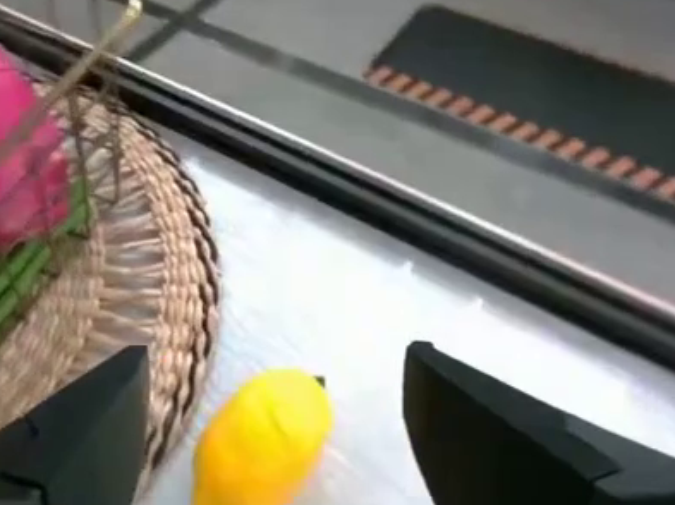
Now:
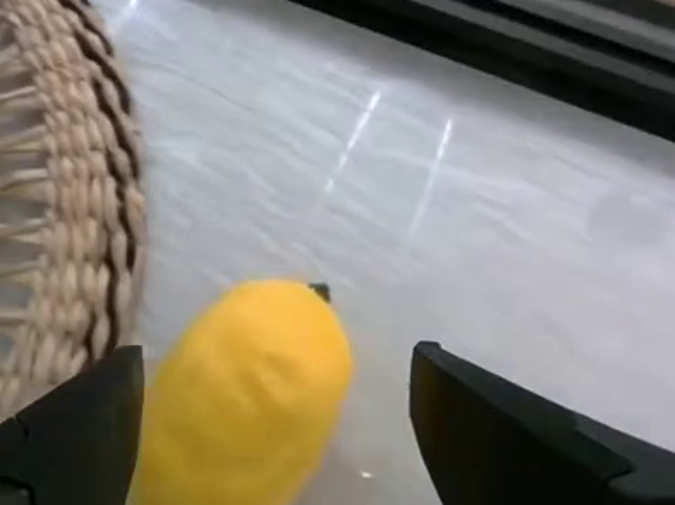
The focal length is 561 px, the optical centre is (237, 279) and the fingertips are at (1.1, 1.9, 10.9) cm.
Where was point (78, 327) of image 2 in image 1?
[169, 387]
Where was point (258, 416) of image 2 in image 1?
[276, 440]
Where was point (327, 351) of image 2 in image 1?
[320, 411]
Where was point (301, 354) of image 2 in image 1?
[305, 411]
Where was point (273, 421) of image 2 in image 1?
[284, 444]
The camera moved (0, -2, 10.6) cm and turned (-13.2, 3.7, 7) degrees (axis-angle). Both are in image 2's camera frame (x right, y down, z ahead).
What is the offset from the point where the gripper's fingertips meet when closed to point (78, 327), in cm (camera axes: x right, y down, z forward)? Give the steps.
Match in image 1: (169, 387)
Lens distortion: small
Without the rotation = (169, 387) rotated by (13.2, -3.7, -7) degrees = (139, 267)
Shift in x = 139 - 78 = 61 px
Pixels from centre = 139 - 237 = -98 px
Depth = (focal length * move right - pixels from centre * move ahead) / shift = (561 * 0 - (-98) * 10.6) / 61 = (0 - (-1038.8)) / 61 = 1038.8 / 61 = 17.0 cm
Right of the camera = (x - centre x) * depth / focal length = (78 - 237) * 17.0 / 561 = -4.8 cm
Down from the camera = (y - centre y) * depth / focal length = (327 - 279) * 17.0 / 561 = 1.5 cm
Offset = (right, down, depth) - fingertips = (-4.8, 1.5, 17.0) - (1.1, 1.9, 10.9) = (-5.9, -0.4, 6.1) cm
Between the fingers? no
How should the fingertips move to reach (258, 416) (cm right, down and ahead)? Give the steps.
Match in image 1: (276, 440)
Lens distortion: small
Without the rotation = (276, 440) rotated by (13.2, -3.7, -7) degrees = (250, 303)
Shift in y = 303 - 416 = -113 px
Pixels from centre = 303 - 279 = 24 px
Depth = (focal length * move down - pixels from centre * move ahead) / shift = (561 * (-2) - 24 * 10.6) / (-113) = (-1122 - 254.4) / (-113) = -1376.4 / (-113) = 12.2 cm
Right of the camera = (x - centre x) * depth / focal length = (258 - 237) * 12.2 / 561 = 0.5 cm
Down from the camera = (y - centre y) * depth / focal length = (416 - 279) * 12.2 / 561 = 3.0 cm
Offset = (right, down, depth) - fingertips = (0.5, 3.0, 12.2) - (1.1, 1.9, 10.9) = (-0.6, 1.1, 1.3) cm
Between the fingers? maybe
